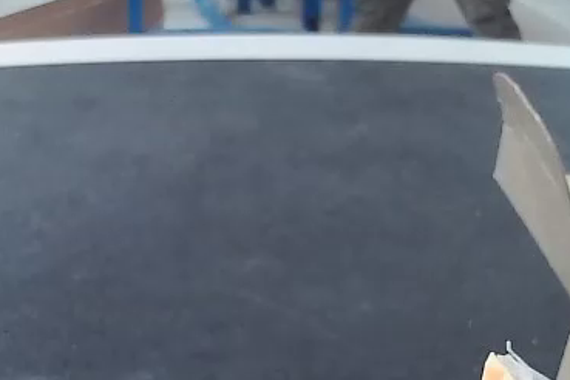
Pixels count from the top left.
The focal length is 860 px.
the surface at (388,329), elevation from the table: 0.0 inches.
